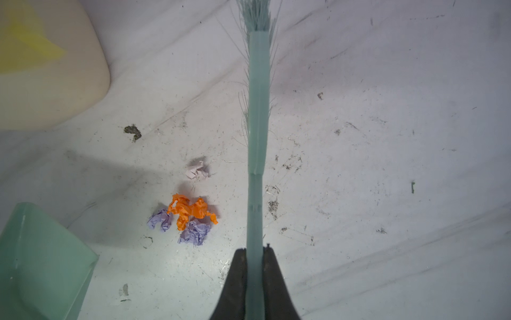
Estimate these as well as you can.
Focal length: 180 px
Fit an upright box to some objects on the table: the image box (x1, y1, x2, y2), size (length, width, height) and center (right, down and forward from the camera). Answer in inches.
1. orange crumpled paper: [167, 194, 218, 231], [2.5, 2.0, 1.0], [-3.8, 2.8, 10.7] in
2. purple crumpled paper: [178, 219, 211, 246], [1.6, 1.3, 0.8], [-3.6, 4.1, 10.9] in
3. white crumpled paper: [186, 161, 209, 180], [1.2, 1.0, 0.7], [-3.5, 0.7, 10.9] in
4. purple crumpled paper: [147, 208, 171, 232], [1.2, 1.1, 0.7], [-5.8, 3.5, 11.1] in

